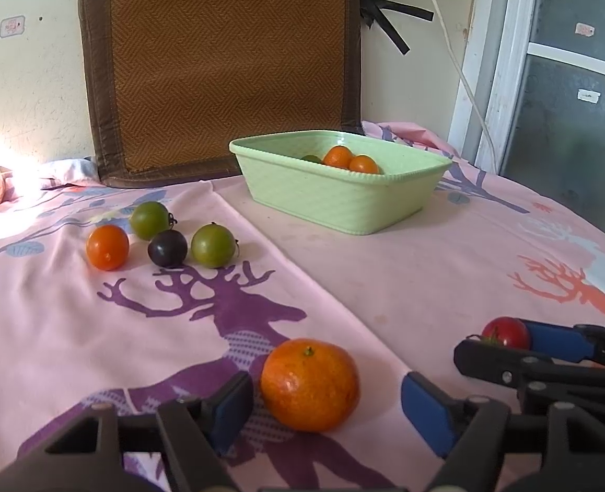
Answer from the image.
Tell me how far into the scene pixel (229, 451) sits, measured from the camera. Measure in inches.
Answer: 5.1
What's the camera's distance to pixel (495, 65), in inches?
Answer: 25.1
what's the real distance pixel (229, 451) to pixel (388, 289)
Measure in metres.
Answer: 0.146
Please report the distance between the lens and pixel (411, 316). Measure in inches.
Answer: 8.5
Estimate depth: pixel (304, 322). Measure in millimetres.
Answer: 204
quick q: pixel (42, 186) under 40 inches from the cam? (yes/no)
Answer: yes
